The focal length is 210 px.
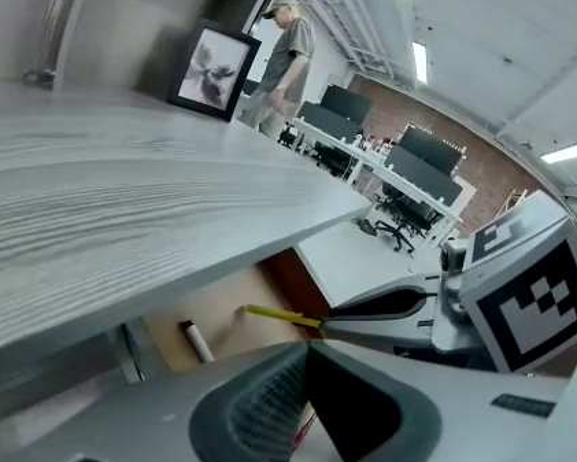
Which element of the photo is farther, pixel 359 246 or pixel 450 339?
pixel 359 246

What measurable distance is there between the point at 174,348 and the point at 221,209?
13.8cm

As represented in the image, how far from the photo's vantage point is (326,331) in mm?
166

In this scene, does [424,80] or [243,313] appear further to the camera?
[424,80]

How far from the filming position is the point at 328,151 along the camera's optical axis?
277.6 centimetres

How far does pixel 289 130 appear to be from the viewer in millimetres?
3318

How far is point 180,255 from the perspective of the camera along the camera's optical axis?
0.066 m

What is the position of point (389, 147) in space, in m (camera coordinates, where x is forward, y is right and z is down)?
(2.030, 1.105, -0.930)

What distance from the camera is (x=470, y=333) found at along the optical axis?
0.079 m

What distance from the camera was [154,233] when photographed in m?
0.068

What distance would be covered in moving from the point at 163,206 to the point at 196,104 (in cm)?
30.8

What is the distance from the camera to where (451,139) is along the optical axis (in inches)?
134.10

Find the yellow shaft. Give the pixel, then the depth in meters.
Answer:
[277, 314], 0.194 meters

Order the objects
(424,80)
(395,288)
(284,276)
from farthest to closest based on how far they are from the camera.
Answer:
(424,80), (284,276), (395,288)

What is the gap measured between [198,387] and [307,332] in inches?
8.74

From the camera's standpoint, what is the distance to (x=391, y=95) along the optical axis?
3.837 meters

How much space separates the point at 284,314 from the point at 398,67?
495.4 cm

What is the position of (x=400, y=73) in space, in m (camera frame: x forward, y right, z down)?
(3.276, 2.243, -3.258)
